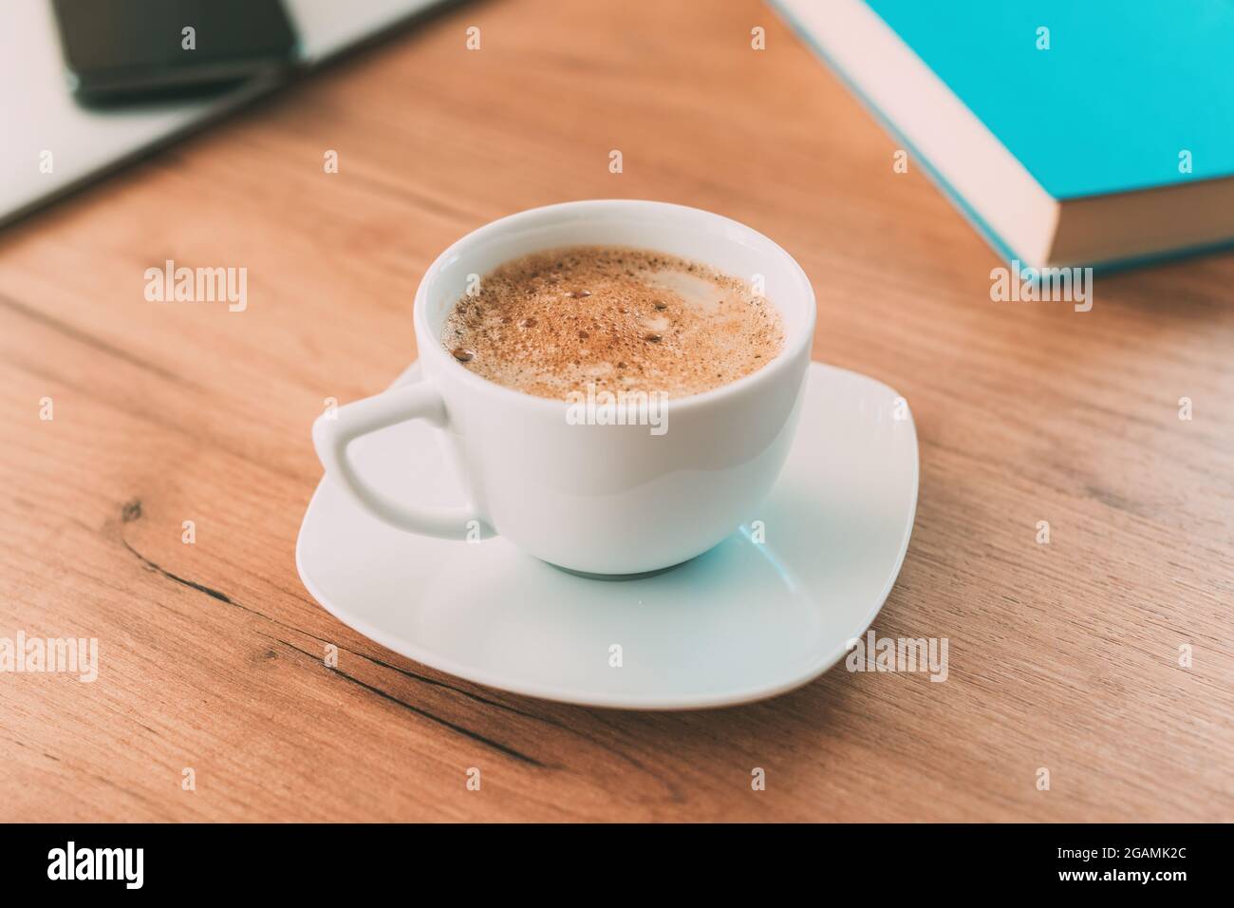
### Is the separation between the coffee cup handle at [373, 422] and the camera under 30 in?
yes

### How far is the white saucer at [657, 615] away from the brown coffee crema at [612, 325]? A rough figure will do.
3 in

### Camera distance of the white saucer at [657, 615]? A rough figure will do.
16 in

